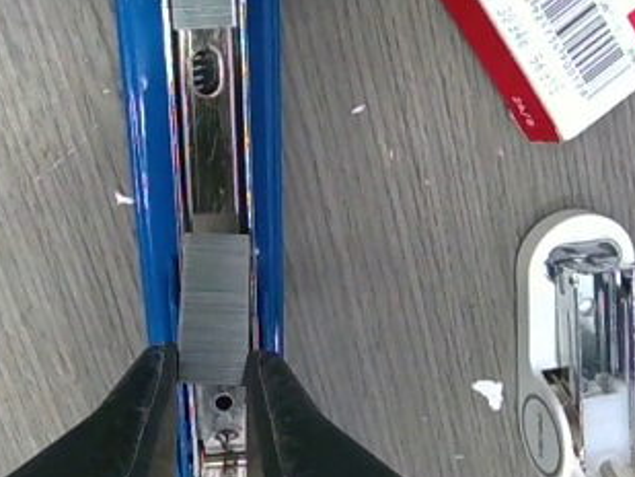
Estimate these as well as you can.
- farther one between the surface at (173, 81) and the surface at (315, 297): surface at (315, 297)
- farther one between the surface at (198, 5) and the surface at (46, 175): surface at (46, 175)
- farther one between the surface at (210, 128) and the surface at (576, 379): surface at (576, 379)
